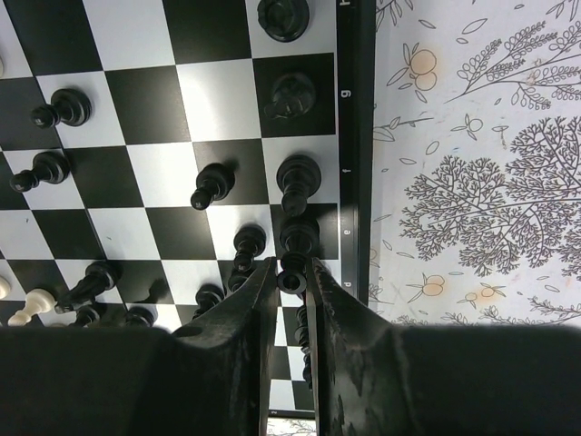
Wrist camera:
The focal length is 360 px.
Should the gripper move right or left so that it ends up closer to the black pawn at (x=51, y=170)?
A: left B: right
A: left
Going from the black pawn at (x=51, y=170) to the white pawn at (x=41, y=302), what are the camera-frame left/right, up/down and forward/back distances?
A: 3.8 centimetres right; 7.1 centimetres down; 4.7 centimetres forward B: 3.8 centimetres left; 7.1 centimetres down; 4.7 centimetres forward C: 3.8 centimetres left; 7.1 centimetres up; 4.7 centimetres forward D: 3.8 centimetres right; 7.1 centimetres up; 4.7 centimetres forward
B: 3.8 centimetres left; 7.1 centimetres down; 4.7 centimetres forward
